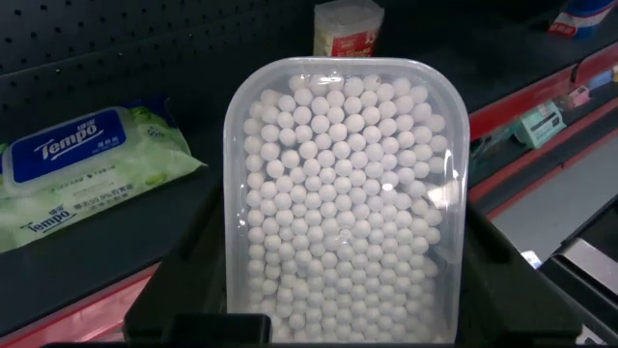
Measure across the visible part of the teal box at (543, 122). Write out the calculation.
True size ≈ 13.3 cm
Edge pixels: (519, 139), (559, 112)
Apparent size = √((559 − 519)² + (139 − 112)²) = 48 px
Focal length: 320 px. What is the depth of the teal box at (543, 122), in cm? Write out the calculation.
Depth = focal length × true size ÷ apparent size = 320 × 13.3 ÷ 48 = 88.7 cm
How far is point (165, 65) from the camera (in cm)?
46.5
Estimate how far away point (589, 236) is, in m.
0.485
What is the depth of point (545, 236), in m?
1.324
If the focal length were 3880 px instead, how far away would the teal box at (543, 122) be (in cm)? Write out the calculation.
Depth = focal length × true size ÷ apparent size = 3880 × 13.3 ÷ 48 = 1075.1 cm
